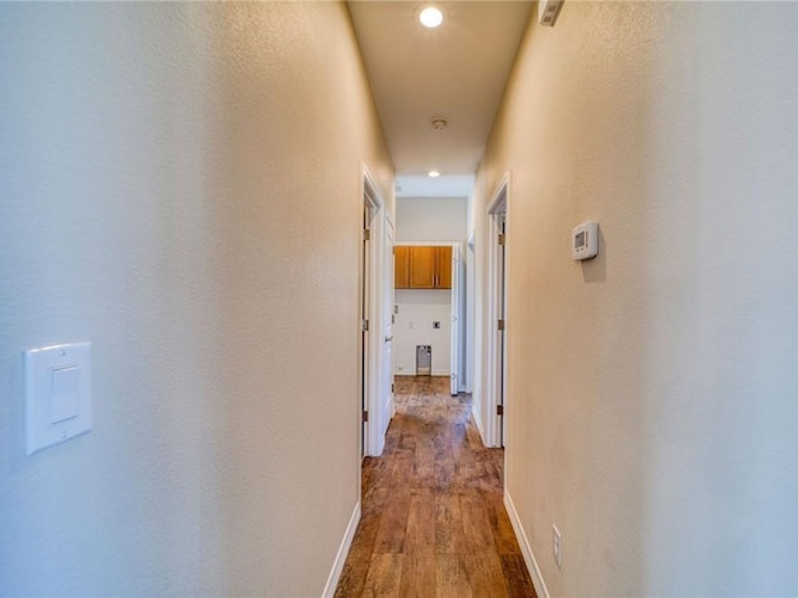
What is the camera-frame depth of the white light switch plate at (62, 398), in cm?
46.2
